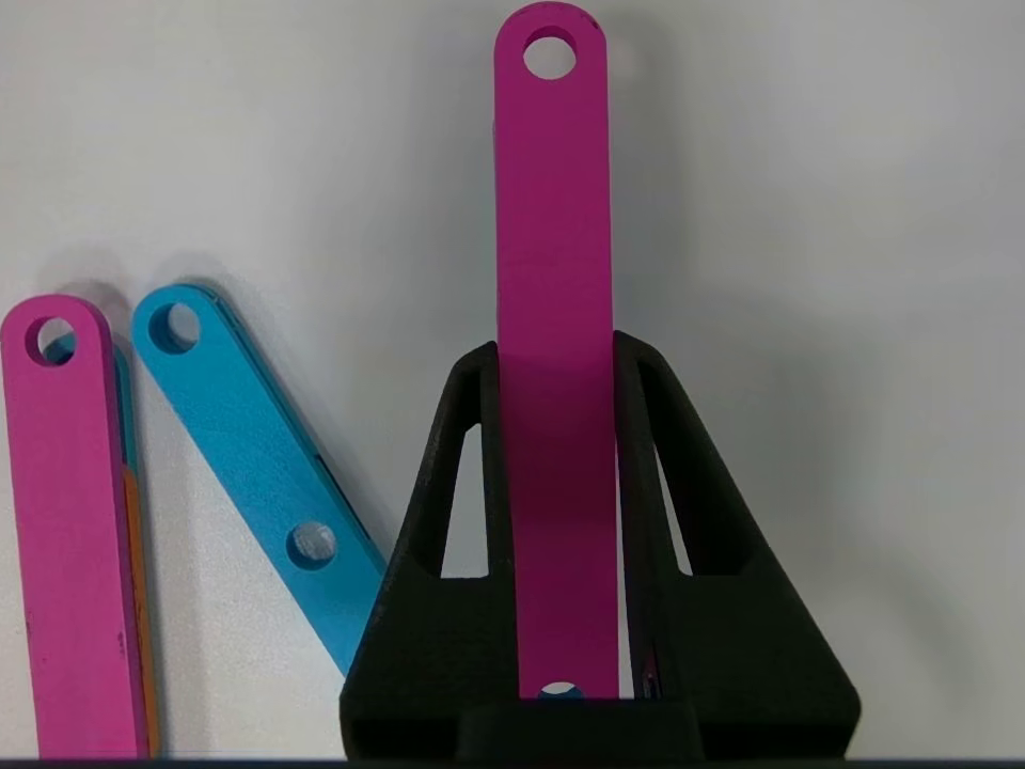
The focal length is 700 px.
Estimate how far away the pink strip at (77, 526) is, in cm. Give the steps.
Actual size ≈ 2.1 cm
Edges: (17, 532), (128, 522)
Apparent size = sqrt((128 - 17)^2 + (532 - 522)^2) = 111 px
Distance = focal length * actual size / apparent size = 700 * 2.1 / 111 = 13.2 cm
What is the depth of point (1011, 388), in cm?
14.7
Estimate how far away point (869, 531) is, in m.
0.15
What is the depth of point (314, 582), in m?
0.14
